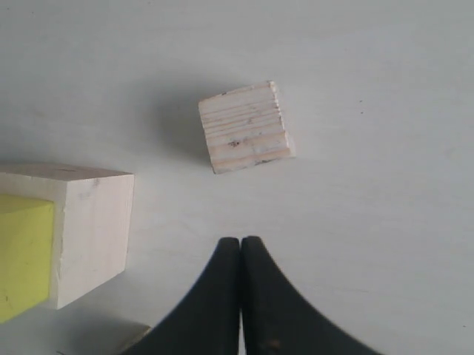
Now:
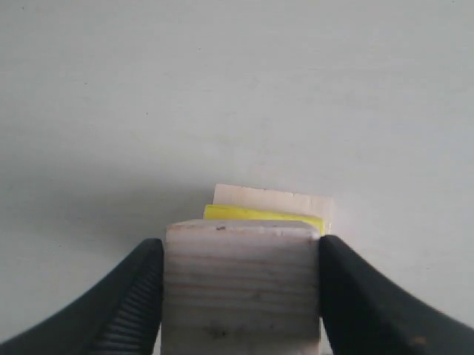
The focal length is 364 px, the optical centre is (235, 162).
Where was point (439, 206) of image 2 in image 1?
[239, 177]
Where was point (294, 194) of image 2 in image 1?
[32, 178]
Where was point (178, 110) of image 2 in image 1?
out of view
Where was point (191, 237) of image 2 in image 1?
moved
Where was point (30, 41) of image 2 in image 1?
out of view
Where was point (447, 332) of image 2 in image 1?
on the gripper
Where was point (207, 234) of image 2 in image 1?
moved
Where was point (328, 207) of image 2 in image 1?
[62, 191]
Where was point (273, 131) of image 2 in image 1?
[82, 98]
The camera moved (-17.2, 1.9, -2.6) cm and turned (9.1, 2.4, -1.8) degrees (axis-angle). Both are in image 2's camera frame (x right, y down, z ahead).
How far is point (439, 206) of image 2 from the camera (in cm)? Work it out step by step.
Match in image 1: (239, 177)
Lens distortion: small
Corrected for the turn = (239, 177) rotated by (-9.1, -2.4, 1.8) degrees = (222, 236)
Disparity in x = 222 - 439 = -217 px
Pixels from centre = 222 - 235 = -13 px
Depth = (focal length * move right - pixels from centre * move ahead) / disparity = (364 * (-17.2) - (-13) * (-2.6)) / (-217) = (-6260.8 - 33.8) / (-217) = -6294.6 / (-217) = 29.0 cm
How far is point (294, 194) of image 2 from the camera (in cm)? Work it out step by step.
Match in image 1: (32, 178)
Lens distortion: small
Corrected for the turn = (32, 178) rotated by (-9.1, -2.4, 1.8) degrees = (6, 231)
Disparity in x = 6 - 294 = -288 px
Pixels from centre = 6 - 235 = -229 px
Depth = (focal length * move right - pixels from centre * move ahead) / disparity = (364 * (-17.2) - (-229) * (-2.6)) / (-288) = (-6260.8 - 595.4) / (-288) = -6856.2 / (-288) = 23.8 cm
